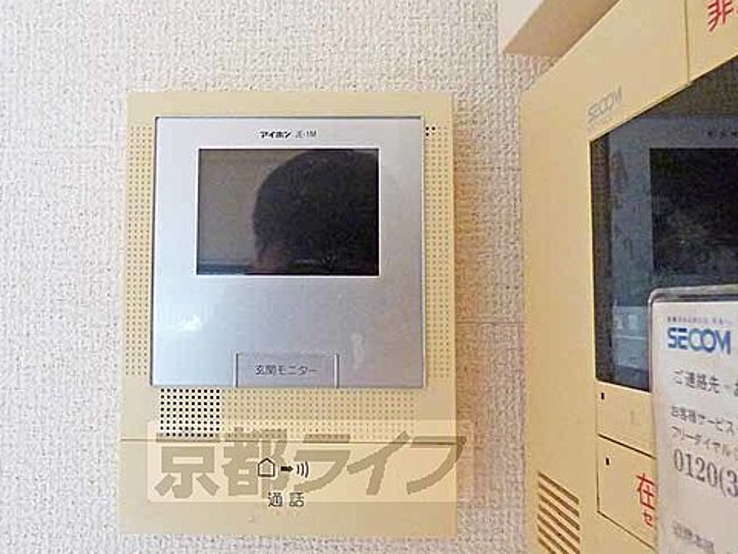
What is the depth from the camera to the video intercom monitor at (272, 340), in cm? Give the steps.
Edges: (291, 91), (291, 536)
Physical span parallel to the image plane ≈ 20.0 cm
Span in the image = 536 − 91 = 445 px
Focal length ≈ 530 px
Depth = focal length × physical span / span in the image = 530 × 20.0 / 445 = 23.8 cm
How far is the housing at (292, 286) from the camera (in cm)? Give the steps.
Edges: (292, 91), (292, 536)
Physical span parallel to the image plane ≈ 20.0 cm
Span in the image = 536 − 91 = 445 px
Depth = focal length × physical span / span in the image = 530 × 20.0 / 445 = 23.8 cm
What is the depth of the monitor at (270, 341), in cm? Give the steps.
Edges: (290, 91), (290, 536)
Physical span parallel to the image plane ≈ 20.0 cm
Span in the image = 536 − 91 = 445 px
Depth = focal length × physical span / span in the image = 530 × 20.0 / 445 = 23.8 cm
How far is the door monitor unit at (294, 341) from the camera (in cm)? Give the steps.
Edges: (292, 93), (292, 536)
Physical span parallel to the image plane ≈ 19.9 cm
Span in the image = 536 − 93 = 443 px
Depth = focal length × physical span / span in the image = 530 × 19.9 / 443 = 23.8 cm
